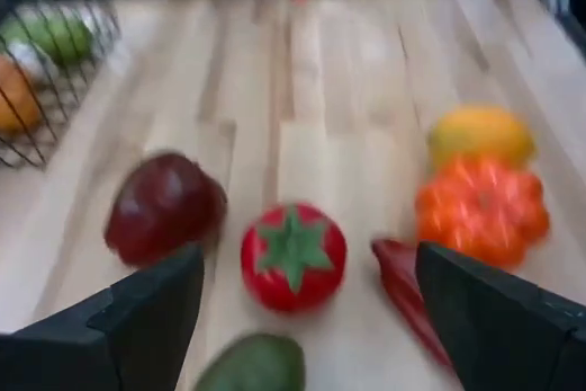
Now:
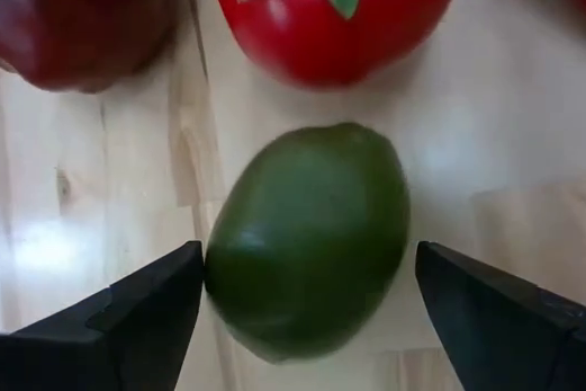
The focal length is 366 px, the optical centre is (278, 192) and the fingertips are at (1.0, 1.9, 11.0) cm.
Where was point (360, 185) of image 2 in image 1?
[285, 367]
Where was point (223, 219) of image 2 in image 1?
[201, 379]
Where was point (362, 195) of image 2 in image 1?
[284, 374]
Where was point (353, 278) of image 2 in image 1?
out of view
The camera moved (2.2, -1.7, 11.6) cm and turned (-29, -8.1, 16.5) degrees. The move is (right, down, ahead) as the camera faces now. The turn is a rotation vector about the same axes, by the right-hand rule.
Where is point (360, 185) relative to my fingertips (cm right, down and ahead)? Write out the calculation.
Match in image 1: (285, 367)
Lens distortion: small, but the shift is too small to rely on once the turn is undone
Depth ≈ 9.1 cm
Right of the camera = (x - centre x) · depth / focal length = (360 - 278) · 9.1 / 366 = 2.0 cm
Down from the camera = (y - centre y) · depth / focal length = (185 - 192) · 9.1 / 366 = -0.2 cm
Offset = (right, down, depth) - fingertips = (2.0, -0.2, 9.1) - (1.0, 1.9, 11.0) = (1.0, -2.1, -1.9) cm
Between the fingers? no
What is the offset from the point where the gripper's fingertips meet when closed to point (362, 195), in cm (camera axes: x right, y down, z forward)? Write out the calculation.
Match in image 1: (284, 374)
Lens distortion: small, but the shift is too small to rely on once the turn is undone
Depth ≈ 9.1 cm
Right of the camera = (x - centre x) · depth / focal length = (362 - 278) · 9.1 / 366 = 2.1 cm
Down from the camera = (y - centre y) · depth / focal length = (195 - 192) · 9.1 / 366 = 0.1 cm
Offset = (right, down, depth) - fingertips = (2.1, 0.1, 9.1) - (1.0, 1.9, 11.0) = (1.1, -1.8, -1.9) cm
Between the fingers? no
